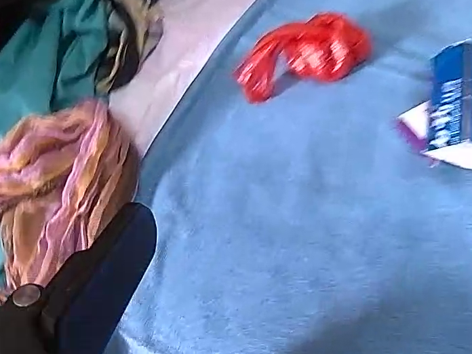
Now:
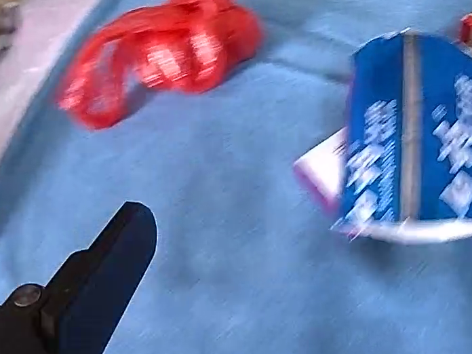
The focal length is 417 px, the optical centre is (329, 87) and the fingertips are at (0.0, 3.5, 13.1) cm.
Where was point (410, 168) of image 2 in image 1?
[468, 115]
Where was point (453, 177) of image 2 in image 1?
out of view
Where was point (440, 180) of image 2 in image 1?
out of view
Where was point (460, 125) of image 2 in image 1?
out of view
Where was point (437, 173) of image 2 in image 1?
out of view
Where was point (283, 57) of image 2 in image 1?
[384, 63]
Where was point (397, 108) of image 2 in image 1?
[460, 83]
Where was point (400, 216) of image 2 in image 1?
[463, 139]
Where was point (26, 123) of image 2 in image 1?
[188, 97]
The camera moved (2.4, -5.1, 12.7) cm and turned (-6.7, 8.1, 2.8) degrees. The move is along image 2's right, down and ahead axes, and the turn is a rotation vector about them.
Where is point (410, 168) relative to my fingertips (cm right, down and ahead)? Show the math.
Match in image 1: (468, 115)
Lens distortion: small
With the camera's turn undone = (468, 115) rotated by (6.7, -8.1, -2.8) degrees = (405, 61)
Disparity in y = 61 - 168 = -107 px
Pixels from centre = 61 - 87 = -26 px
Depth = (focal length × move down - pixels from centre × move ahead) / disparity = (417 × (-5.1) - (-26) × 12.7) / (-107) = (-2126.7 - (-330.2)) / (-107) = -1796.5 / (-107) = 16.8 cm
Right of the camera ≈ 3.4 cm
Down from the camera ≈ 3.4 cm
From the fingertips = (right, down, depth) - fingertips = (3.4, 3.4, 16.8) - (0.0, 3.5, 13.1) = (3.4, -0.1, 3.7) cm
Would closing now pinch that exact spot? no
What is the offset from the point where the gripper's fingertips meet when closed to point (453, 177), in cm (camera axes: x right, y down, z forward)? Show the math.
Match in image 1: out of view, so can't triangulate
Depth ≈ 16.2 cm
Right of the camera ≈ 5.0 cm
Down from the camera ≈ 3.7 cm
From the fingertips = (right, down, depth) - fingertips = (5.0, 3.7, 16.2) - (0.0, 3.5, 13.1) = (5.0, 0.2, 3.1) cm
Would closing now pinch that exact spot? no
